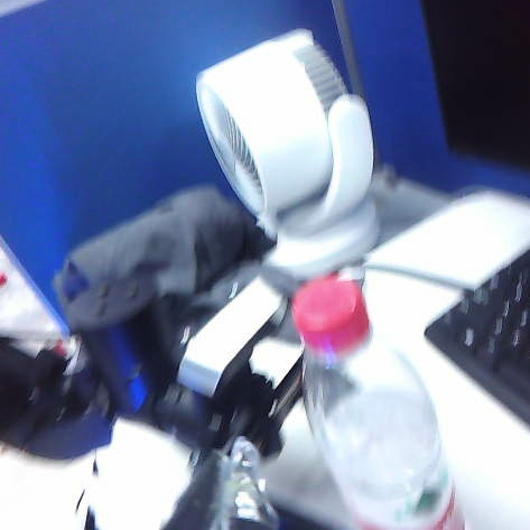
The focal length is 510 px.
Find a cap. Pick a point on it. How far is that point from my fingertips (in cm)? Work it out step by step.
Where the fingertips would meet: pixel (227, 457), depth ≈ 9.6 cm
Cap: pixel (331, 313), depth ≈ 20.1 cm
Ahead = object depth - fingertip depth = 20.1 - 9.6 = 10.5 cm
Right of the fingertips ≈ 3.1 cm
Down from the fingertips ≈ -1.6 cm
Distance = √(ahead² + right² + down²) = √(10.5² + 3.1² + (-1.6)²) = 11.1 cm
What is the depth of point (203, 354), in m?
0.27
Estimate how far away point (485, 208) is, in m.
0.62
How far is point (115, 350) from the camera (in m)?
0.32
